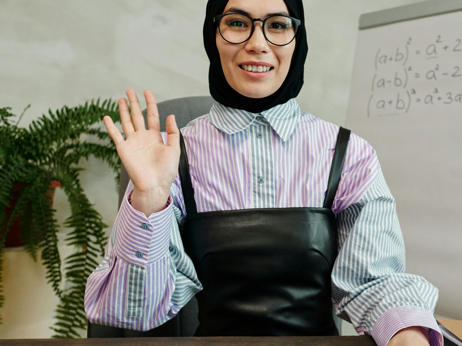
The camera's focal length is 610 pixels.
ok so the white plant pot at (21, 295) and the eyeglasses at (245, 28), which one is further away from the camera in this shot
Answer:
The white plant pot, by depth.
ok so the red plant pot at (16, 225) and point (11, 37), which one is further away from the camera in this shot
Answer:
Point (11, 37), by depth.
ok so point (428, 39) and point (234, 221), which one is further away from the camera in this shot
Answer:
Point (428, 39), by depth.
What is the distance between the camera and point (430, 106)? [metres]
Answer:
Its depth is about 1.63 m.
